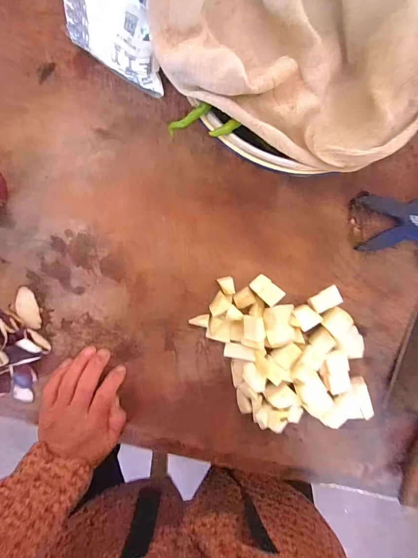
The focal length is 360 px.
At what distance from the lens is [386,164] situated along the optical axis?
0.413 metres

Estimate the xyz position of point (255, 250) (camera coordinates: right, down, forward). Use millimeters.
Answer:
(55, -34, 414)

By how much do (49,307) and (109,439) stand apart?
16.4 centimetres

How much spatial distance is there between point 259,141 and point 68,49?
230 millimetres

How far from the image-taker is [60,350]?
42.9 cm

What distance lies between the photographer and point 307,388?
403mm

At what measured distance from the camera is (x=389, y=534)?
44.61 inches

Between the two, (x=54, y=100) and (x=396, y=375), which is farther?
(x=396, y=375)

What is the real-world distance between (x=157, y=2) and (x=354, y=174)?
271mm

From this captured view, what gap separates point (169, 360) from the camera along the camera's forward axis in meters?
0.430

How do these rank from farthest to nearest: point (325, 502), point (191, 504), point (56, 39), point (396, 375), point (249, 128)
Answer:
point (325, 502) → point (191, 504) → point (396, 375) → point (56, 39) → point (249, 128)

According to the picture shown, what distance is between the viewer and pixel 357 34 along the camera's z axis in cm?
32.6

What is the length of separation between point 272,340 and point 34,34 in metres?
0.410

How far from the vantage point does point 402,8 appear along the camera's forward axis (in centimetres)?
28.8

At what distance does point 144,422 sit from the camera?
1.432ft

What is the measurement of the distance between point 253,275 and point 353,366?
17.8 cm

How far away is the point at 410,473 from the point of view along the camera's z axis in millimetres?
446

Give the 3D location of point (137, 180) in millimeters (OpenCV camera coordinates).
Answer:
(-77, -107, 399)

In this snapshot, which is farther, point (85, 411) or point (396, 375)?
point (396, 375)

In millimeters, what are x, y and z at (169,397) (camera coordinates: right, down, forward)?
(-46, 143, 434)

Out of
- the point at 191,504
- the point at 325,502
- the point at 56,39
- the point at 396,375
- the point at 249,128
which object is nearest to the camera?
the point at 249,128

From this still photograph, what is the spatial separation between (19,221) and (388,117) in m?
0.397

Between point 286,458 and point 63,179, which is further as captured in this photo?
point 286,458
